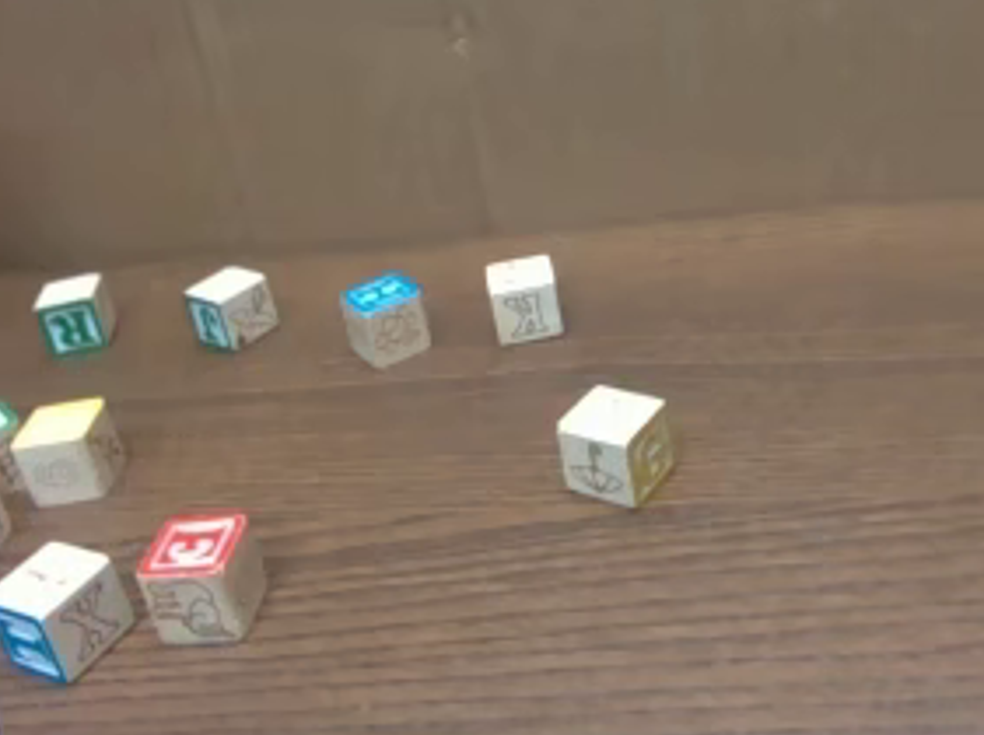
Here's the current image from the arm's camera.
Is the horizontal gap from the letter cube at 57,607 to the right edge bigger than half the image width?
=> Yes.
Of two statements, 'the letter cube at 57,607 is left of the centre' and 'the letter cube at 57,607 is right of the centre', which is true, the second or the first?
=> The first.
